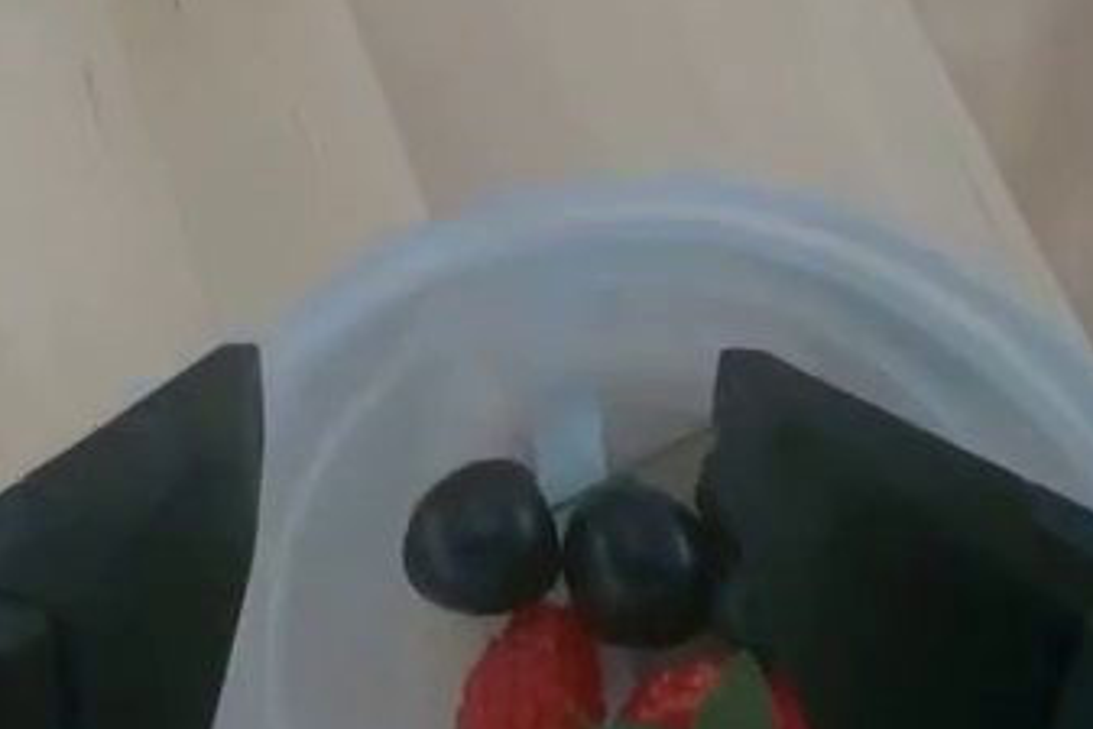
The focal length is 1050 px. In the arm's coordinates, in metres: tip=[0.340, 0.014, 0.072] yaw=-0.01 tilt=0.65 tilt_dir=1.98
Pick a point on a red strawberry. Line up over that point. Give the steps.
Red strawberry: pixel (533, 682)
Spot straight below the gripper: (602, 431)
Error right in the picture ≈ -0.010 m
Error up in the picture ≈ -0.038 m
Picture right, in the arm's axes = (cos(yaw), sin(yaw)) = (cos(-0.01), sin(-0.01)) = (1.000, -0.010)
Picture up, in the arm's axes = (-sin(yaw), cos(yaw)) = (0.010, 1.000)
Move = error right × picture right + error up × picture up = -0.010 × (1.000, -0.010) + (-0.038) × (0.010, 1.000) = (-0.010, -0.038) m
Target = tip + move = (0.340, 0.014) + (-0.010, -0.038) = (0.330, -0.024) m
Distance to move = √((-0.010)² + (-0.038)²) = 0.039 m
Lined up before the move (within 0.02 m)? 0.039 ≥ 0.02, so no
